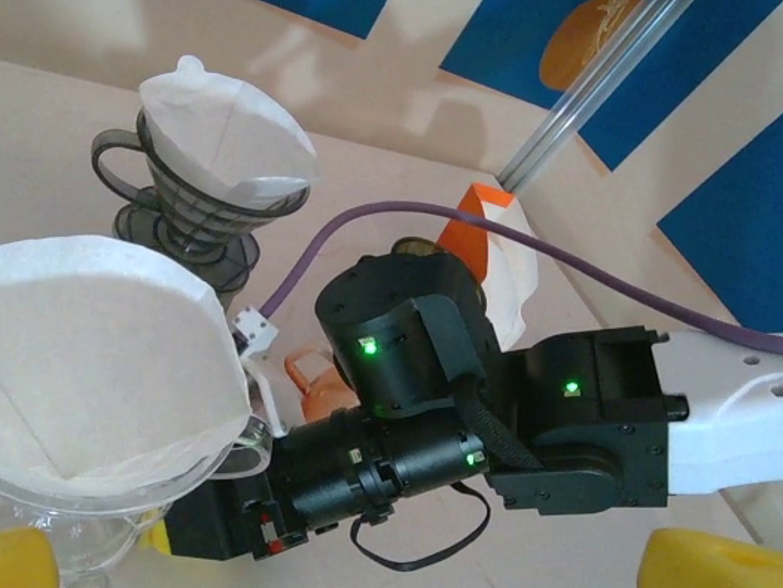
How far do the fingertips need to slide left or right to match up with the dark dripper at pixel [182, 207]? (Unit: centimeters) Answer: Around 9.1 centimeters left.
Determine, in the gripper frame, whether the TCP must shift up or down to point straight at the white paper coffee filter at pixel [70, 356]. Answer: The gripper should go down.
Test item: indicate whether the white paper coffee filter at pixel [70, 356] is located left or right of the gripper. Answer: Left, I think.
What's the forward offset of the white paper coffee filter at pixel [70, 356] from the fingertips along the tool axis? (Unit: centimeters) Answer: Roughly 11.1 centimeters ahead of the tips.
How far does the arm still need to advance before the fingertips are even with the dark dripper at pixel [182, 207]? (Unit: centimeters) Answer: About 25.6 centimeters along the axis.
